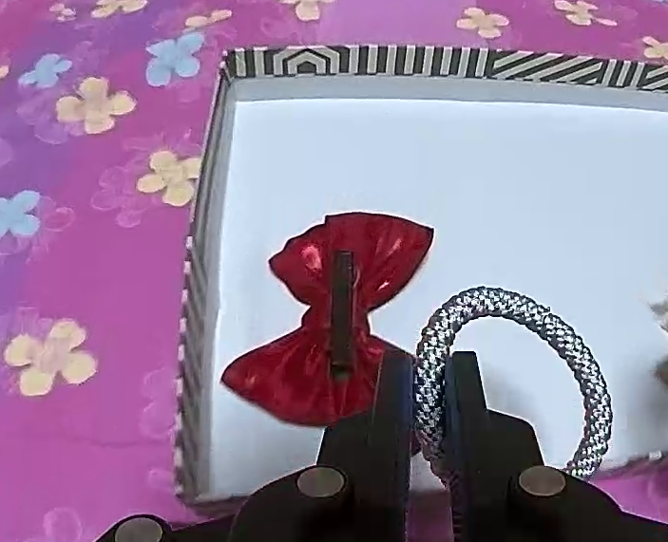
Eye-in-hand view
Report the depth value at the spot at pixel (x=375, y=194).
Maybe 11.1 in.
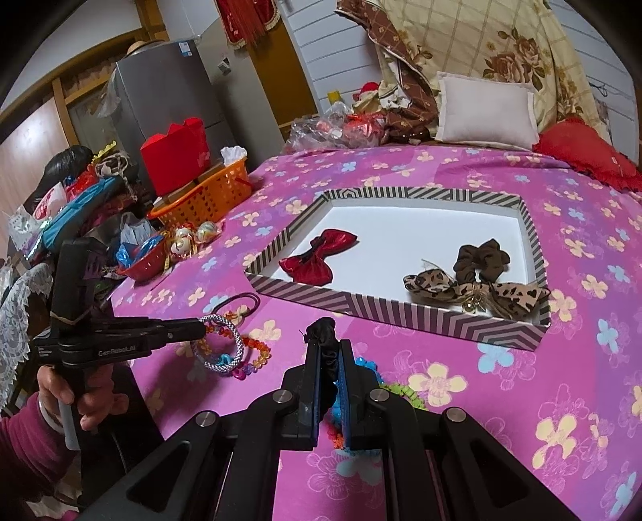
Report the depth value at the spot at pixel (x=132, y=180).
Maybe 35.4 in.
